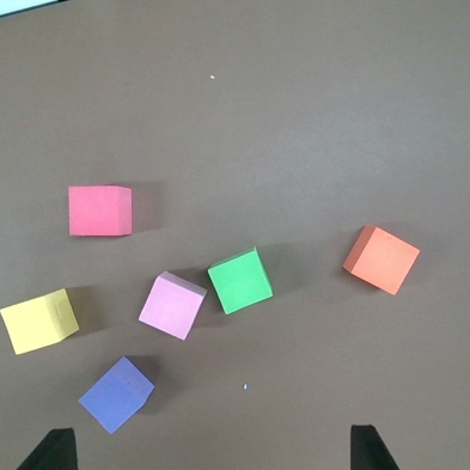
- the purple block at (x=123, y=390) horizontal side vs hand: Left.
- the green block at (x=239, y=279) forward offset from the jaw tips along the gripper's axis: 39.4 centimeters.
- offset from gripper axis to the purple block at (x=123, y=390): 13.6 centimeters to the left / 14.3 centimeters down.
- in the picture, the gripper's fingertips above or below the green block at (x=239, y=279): Below.
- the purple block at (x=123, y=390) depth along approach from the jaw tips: 40.2 centimeters.
